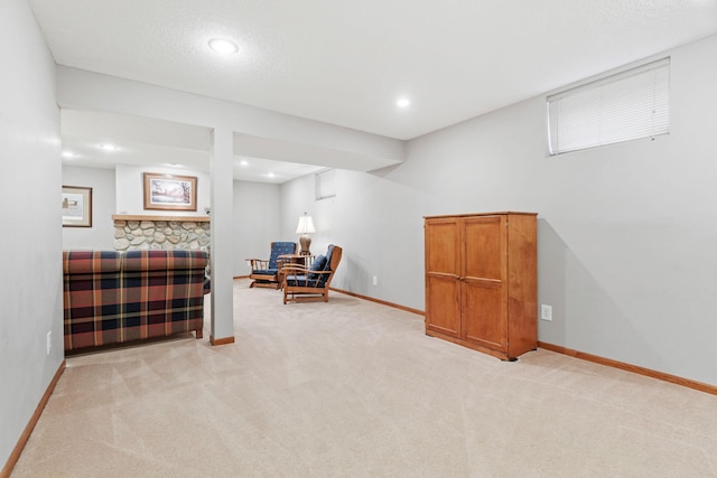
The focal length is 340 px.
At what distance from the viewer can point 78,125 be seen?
129 inches

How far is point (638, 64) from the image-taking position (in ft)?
8.62

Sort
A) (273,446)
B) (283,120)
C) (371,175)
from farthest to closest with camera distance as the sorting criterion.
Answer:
1. (371,175)
2. (283,120)
3. (273,446)

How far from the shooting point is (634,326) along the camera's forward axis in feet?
8.69

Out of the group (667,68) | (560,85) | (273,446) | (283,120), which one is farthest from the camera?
(283,120)

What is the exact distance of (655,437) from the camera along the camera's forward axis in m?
1.79

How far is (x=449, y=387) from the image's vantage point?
92.7 inches

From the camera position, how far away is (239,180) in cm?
812

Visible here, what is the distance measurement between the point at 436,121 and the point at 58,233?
3.81m

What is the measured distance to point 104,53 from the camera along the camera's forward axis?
8.25 feet

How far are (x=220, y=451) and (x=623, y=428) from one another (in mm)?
2174

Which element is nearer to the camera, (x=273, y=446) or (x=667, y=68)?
(x=273, y=446)

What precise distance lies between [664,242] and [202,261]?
13.3ft

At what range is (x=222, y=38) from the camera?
91.0 inches

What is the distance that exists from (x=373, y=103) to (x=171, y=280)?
107 inches

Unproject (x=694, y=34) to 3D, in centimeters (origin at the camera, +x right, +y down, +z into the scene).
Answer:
(229, -140, 229)

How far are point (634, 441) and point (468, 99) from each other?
116 inches

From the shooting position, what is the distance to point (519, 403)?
7.02ft

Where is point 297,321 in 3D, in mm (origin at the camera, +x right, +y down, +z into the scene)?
(-755, 1026, 4156)

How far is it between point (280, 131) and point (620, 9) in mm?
2961

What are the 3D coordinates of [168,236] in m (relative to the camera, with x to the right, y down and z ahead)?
(-3.78, -0.04, 6.69)

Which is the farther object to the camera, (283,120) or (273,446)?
(283,120)

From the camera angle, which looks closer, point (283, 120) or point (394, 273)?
point (283, 120)
